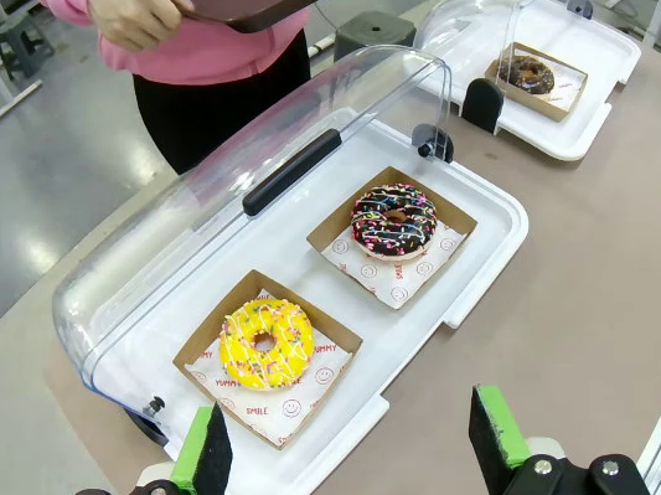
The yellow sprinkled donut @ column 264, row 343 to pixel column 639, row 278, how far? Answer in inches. Approx. 17.7 inches
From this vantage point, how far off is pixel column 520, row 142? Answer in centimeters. Approx. 58.2 centimeters
